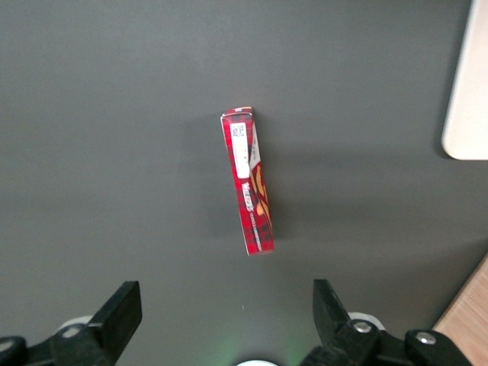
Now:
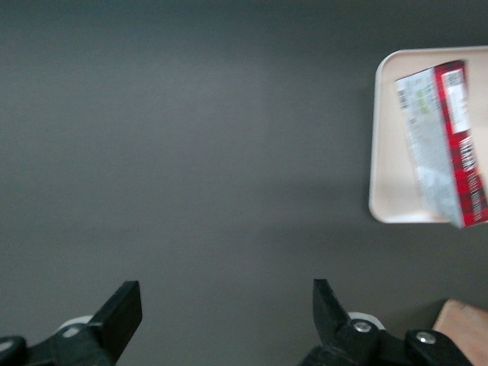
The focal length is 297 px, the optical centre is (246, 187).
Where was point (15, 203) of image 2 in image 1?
[74, 133]
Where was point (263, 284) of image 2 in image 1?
[330, 219]
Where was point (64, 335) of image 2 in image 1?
on the gripper
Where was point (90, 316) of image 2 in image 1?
[152, 249]
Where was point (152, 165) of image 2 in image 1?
[225, 93]
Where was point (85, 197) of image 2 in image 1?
[149, 126]
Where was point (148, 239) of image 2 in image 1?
[216, 173]
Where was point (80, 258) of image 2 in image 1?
[143, 191]
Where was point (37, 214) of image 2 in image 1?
[98, 145]
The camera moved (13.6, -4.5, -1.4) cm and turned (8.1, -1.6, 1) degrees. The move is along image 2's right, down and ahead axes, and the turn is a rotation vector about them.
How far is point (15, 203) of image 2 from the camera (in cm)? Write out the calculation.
In image 1: (74, 133)
Lens distortion: small
Corrected for the turn = (74, 133) rotated by (-8.1, 1.6, -1) degrees = (87, 179)
Disparity in x = 87 - 15 = 72 px
Pixels from centre = 87 - 246 = -159 px
Depth = (focal length × move right - pixels from centre × move ahead) / disparity = (297 × 13.6 - (-159) × (-1.4)) / 72 = (4039.2 - 222.6) / 72 = 3816.6 / 72 = 53.0 cm
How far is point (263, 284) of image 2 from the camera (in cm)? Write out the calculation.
In image 1: (330, 219)
Lens distortion: small
Corrected for the turn = (330, 219) rotated by (-8.1, 1.6, -1) degrees = (342, 261)
Disparity in x = 342 - 263 = 79 px
Pixels from centre = 342 - 246 = 96 px
Depth = (focal length × move right - pixels from centre × move ahead) / disparity = (297 × 13.6 - 96 × (-1.4)) / 79 = (4039.2 - (-134.4)) / 79 = 4173.6 / 79 = 52.8 cm
